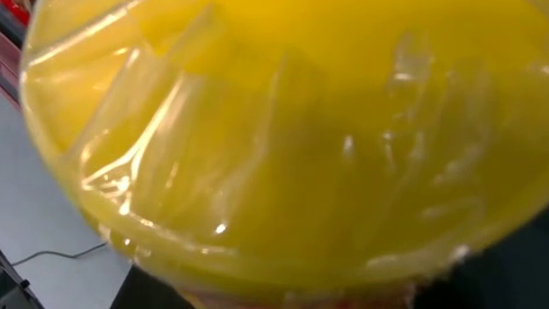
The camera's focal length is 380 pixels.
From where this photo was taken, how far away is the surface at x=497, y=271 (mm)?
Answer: 257 mm
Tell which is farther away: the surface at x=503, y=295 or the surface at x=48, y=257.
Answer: The surface at x=48, y=257
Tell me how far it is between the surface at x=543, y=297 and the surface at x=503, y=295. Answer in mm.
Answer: 23 mm
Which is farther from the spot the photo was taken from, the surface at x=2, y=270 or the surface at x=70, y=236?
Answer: The surface at x=70, y=236
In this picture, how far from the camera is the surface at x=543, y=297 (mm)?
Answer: 249 mm
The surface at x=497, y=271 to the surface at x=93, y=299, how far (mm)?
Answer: 1185 mm
